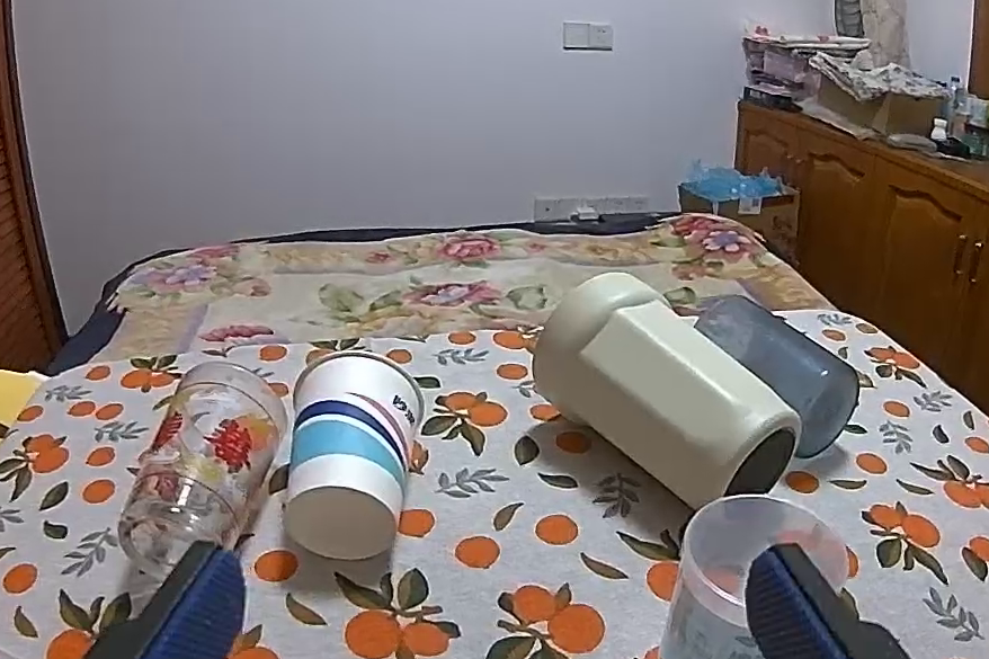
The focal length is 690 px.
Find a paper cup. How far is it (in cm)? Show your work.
Position in the image: (356, 402)
Edges: (292, 442), (408, 468)
Size in pixels = sqrt((408 - 292)^2 + (468 - 442)^2) = 119 px
Actual size: about 5.5 cm
Distance from the camera = focal length * actual size / size in pixels = 690 * 5.5 / 119 = 31.9 cm
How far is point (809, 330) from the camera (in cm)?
53.8
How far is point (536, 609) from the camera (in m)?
0.29
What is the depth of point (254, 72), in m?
1.92
